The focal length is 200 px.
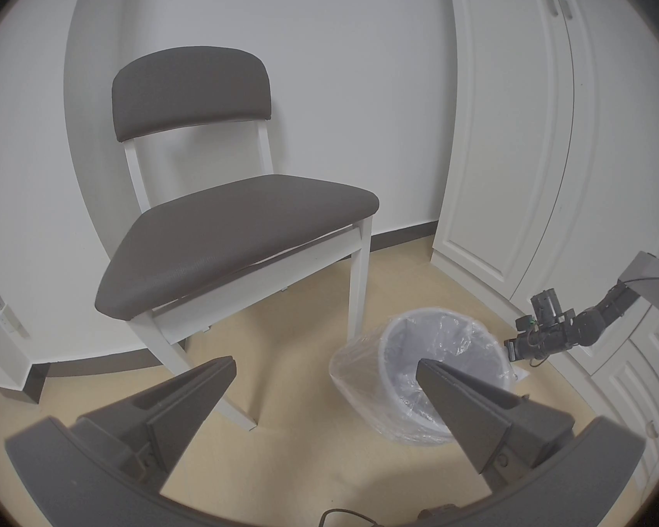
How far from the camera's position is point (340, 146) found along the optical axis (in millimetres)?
667

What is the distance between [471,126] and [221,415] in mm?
1138

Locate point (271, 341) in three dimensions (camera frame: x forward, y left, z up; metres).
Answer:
(0.580, 0.179, -0.243)

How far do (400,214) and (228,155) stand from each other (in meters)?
0.80

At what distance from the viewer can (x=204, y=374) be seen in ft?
0.22

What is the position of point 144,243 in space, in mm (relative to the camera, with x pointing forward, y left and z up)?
(189, 227, 24)

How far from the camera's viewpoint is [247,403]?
41.8 cm

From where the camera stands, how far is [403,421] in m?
0.21

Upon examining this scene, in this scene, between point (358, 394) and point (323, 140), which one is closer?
point (358, 394)

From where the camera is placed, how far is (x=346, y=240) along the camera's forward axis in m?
0.32

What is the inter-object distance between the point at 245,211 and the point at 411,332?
13.93 inches

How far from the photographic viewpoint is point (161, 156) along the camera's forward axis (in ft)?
1.44

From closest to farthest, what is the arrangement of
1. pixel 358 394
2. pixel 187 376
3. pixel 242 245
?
pixel 187 376 < pixel 242 245 < pixel 358 394

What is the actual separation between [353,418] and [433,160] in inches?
43.36

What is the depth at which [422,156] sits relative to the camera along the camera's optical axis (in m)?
0.83

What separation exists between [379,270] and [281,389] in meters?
0.62

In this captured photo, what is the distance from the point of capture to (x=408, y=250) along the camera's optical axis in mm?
1006

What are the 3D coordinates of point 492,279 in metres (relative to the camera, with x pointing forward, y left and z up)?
(0.604, -0.595, -0.058)

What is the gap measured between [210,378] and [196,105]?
0.54 metres

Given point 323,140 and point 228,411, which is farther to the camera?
point 323,140

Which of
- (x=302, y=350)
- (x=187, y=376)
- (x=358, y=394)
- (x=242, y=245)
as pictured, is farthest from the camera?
(x=302, y=350)

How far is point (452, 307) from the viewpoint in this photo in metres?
0.68

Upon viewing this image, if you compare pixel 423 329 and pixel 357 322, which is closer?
pixel 423 329
